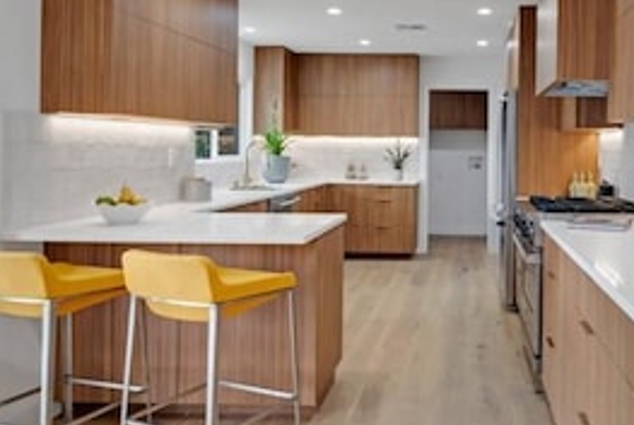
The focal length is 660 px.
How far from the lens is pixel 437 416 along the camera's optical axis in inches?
129

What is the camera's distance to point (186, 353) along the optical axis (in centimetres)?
350

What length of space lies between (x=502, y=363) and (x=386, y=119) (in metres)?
4.73

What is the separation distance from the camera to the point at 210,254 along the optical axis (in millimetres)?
3446

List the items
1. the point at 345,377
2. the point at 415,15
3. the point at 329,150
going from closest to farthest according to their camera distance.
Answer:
1. the point at 345,377
2. the point at 415,15
3. the point at 329,150

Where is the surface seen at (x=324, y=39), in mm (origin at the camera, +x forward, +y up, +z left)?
(7339, 1931, -116)

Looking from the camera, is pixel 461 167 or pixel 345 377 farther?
pixel 461 167

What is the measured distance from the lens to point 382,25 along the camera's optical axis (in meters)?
6.24

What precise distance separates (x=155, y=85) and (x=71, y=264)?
106 cm

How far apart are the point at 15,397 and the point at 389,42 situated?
5.24 metres

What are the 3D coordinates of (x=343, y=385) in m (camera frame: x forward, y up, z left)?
(3.78, -0.93, -0.18)

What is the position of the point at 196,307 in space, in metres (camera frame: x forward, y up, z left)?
(2.70, -0.35, 0.42)

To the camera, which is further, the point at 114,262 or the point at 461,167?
the point at 461,167

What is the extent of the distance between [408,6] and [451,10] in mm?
397

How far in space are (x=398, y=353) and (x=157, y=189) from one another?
1884 millimetres

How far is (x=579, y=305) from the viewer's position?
2313 millimetres

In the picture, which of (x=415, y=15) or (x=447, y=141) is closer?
(x=415, y=15)

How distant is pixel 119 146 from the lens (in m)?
4.13

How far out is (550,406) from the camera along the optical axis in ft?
10.1

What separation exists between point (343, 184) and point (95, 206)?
445 cm

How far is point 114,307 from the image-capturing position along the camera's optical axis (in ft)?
11.7

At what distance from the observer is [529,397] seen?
11.3ft

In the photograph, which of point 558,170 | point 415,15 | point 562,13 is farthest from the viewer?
point 415,15
